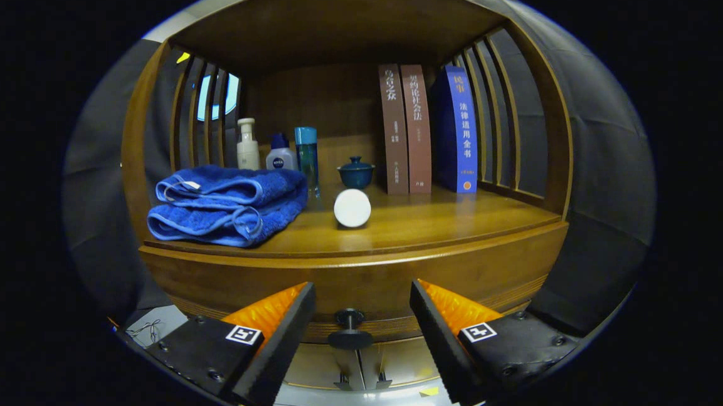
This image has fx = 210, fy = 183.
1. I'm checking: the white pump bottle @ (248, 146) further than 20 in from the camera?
No
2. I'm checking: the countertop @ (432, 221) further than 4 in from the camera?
Yes
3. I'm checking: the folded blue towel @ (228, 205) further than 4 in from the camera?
Yes
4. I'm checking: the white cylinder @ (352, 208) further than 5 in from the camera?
Yes
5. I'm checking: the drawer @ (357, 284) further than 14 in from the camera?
No
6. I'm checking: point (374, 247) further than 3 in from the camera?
Yes
